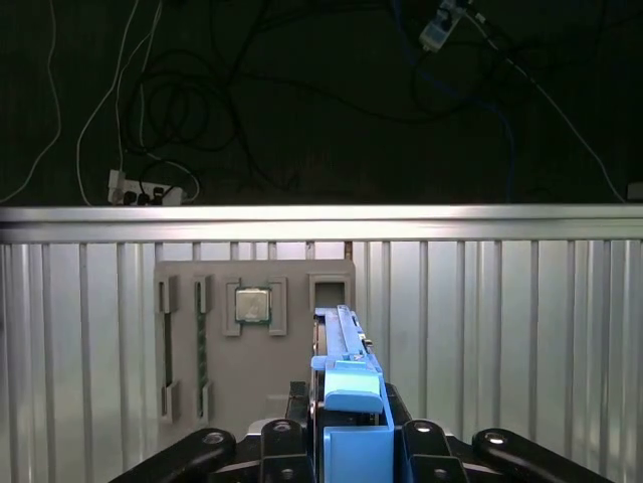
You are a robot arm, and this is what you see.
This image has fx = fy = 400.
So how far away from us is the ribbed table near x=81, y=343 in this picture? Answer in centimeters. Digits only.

42

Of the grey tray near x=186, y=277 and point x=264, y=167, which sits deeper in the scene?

point x=264, y=167

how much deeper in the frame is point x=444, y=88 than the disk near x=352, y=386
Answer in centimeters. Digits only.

112

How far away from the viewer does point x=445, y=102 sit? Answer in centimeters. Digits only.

125

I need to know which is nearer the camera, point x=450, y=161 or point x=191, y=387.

point x=191, y=387

